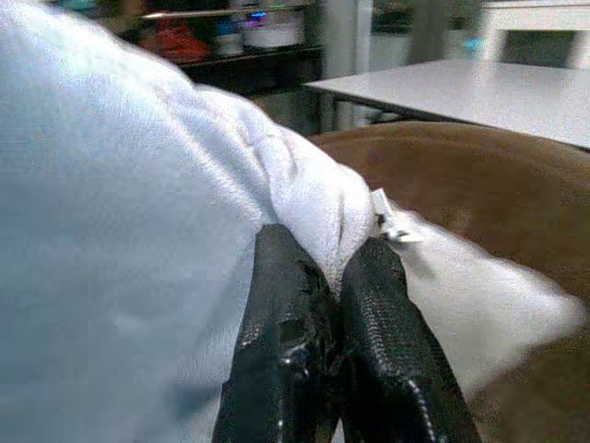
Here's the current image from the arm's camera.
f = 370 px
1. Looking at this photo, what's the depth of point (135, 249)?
10 centimetres
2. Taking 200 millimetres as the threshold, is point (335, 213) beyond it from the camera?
no
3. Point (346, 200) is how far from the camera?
9 centimetres
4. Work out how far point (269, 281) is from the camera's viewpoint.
7 centimetres
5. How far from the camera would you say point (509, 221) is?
51 centimetres
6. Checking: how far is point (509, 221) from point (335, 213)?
51 centimetres
